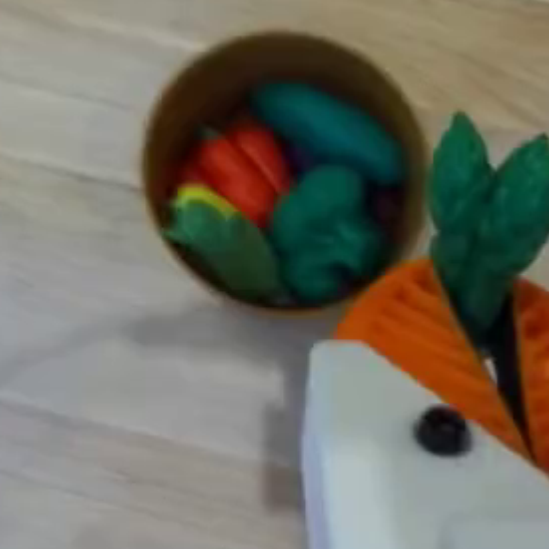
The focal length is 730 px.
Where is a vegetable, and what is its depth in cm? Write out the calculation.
Position in the image: (314, 120)
Endpoints: (252, 96), (402, 162)
Size in the image = √((402 - 252)² + (162 - 96)²) = 164 px
Real size ≈ 8.7 cm
Distance from the camera = focal length · real size / size in the image = 730 · 8.7 / 164 = 38.7 cm
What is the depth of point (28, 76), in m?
0.45
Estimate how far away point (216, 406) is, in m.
0.41
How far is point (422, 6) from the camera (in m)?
0.47
